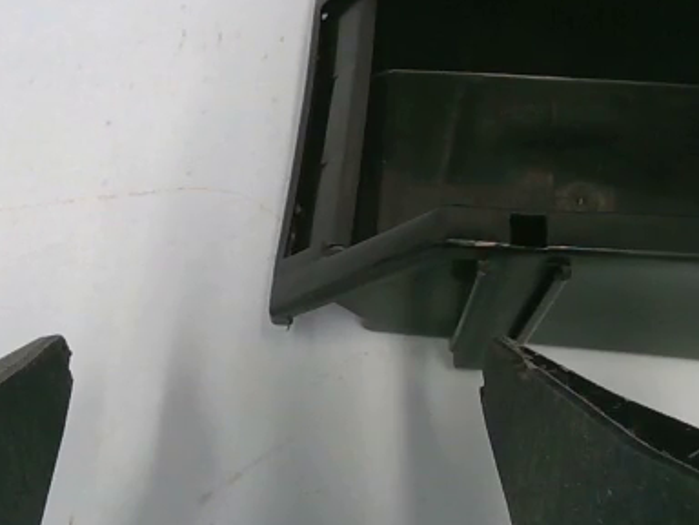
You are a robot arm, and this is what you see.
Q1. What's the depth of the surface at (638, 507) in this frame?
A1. 8.9 centimeters, roughly.

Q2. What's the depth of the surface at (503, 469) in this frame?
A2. 13.9 centimeters, roughly.

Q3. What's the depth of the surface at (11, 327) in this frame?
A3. 21.5 centimeters, roughly.

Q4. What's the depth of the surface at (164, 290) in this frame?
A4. 22.2 centimeters, roughly.

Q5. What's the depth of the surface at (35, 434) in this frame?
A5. 12.6 centimeters, roughly.

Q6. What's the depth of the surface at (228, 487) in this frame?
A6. 19.4 centimeters, roughly.

